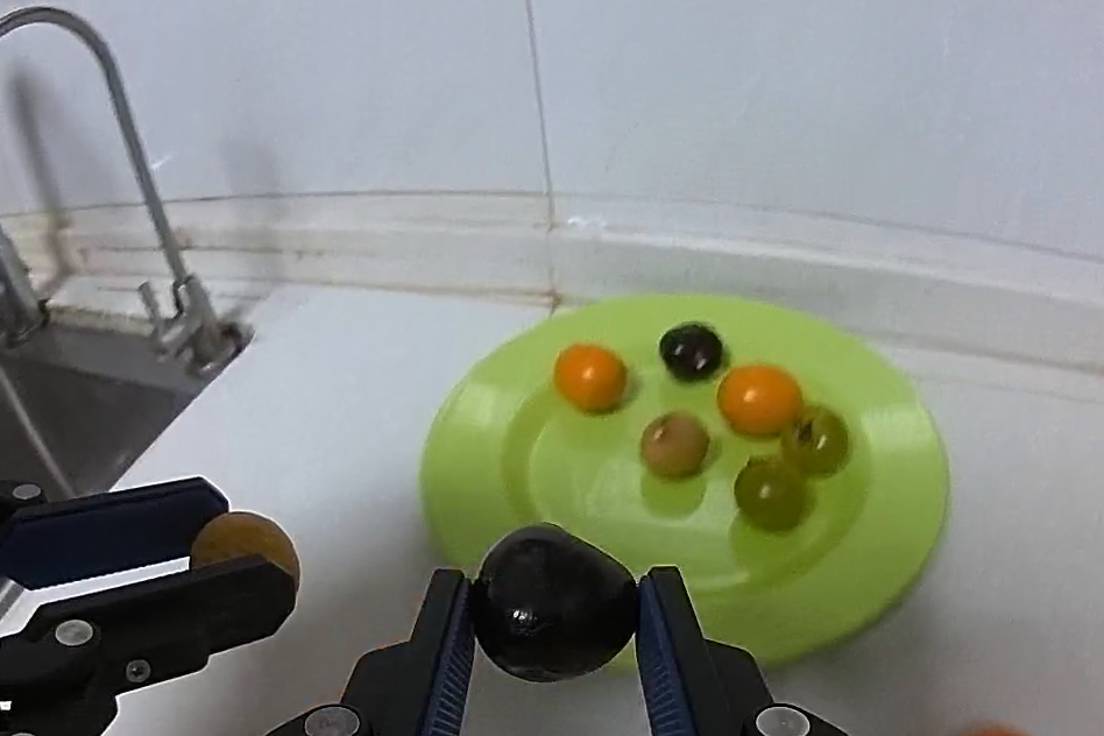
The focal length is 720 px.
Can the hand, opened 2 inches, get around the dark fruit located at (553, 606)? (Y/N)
Y
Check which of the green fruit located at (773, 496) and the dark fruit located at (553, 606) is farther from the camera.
the green fruit
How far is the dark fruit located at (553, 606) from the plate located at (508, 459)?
About 7.7 inches.
